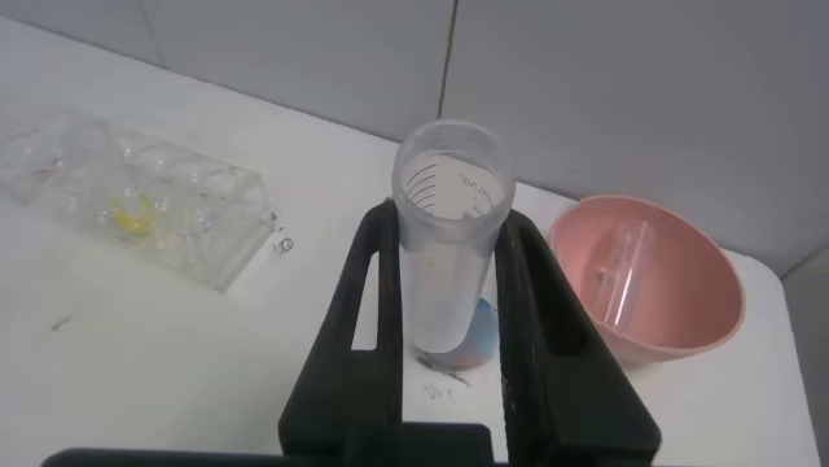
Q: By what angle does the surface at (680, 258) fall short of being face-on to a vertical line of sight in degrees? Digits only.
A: 68
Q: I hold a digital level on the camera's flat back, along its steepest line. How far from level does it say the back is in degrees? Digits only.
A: 40
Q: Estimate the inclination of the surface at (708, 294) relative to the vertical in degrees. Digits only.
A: 19
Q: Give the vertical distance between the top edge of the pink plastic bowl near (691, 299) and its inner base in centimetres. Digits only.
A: 7
